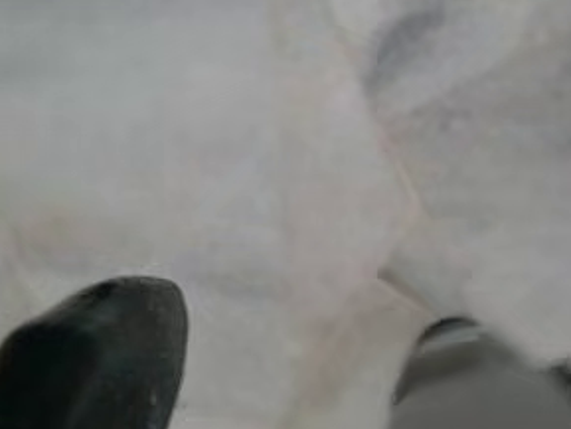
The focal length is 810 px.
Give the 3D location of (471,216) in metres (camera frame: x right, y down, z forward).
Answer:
(0.145, 0.003, 0.618)

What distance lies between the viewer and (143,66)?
69.1 cm

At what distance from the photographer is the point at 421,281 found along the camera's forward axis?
62.2 centimetres

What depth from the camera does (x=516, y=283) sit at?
0.605 metres

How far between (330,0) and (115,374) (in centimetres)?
61.5

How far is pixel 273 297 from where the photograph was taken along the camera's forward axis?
0.647 m

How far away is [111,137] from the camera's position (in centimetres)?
69.2

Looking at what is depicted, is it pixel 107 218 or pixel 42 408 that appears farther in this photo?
pixel 107 218

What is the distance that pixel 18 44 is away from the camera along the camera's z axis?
726 millimetres

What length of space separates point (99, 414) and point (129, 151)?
2.056 ft

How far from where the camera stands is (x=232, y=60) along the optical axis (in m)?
0.674

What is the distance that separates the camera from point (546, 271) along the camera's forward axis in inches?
23.67

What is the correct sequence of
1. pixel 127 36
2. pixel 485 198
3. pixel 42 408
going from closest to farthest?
pixel 42 408
pixel 485 198
pixel 127 36

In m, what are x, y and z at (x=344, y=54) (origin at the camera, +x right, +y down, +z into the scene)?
(0.049, -0.127, 0.653)

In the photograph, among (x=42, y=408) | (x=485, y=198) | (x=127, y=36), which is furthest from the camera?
(x=127, y=36)

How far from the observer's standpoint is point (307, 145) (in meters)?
0.652

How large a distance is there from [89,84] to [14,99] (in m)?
0.070

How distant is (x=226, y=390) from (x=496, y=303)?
226 millimetres

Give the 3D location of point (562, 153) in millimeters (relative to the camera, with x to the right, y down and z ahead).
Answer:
(215, -47, 608)

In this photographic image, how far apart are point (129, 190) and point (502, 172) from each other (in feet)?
0.996

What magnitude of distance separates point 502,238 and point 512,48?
15.1cm

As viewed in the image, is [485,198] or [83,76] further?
[83,76]
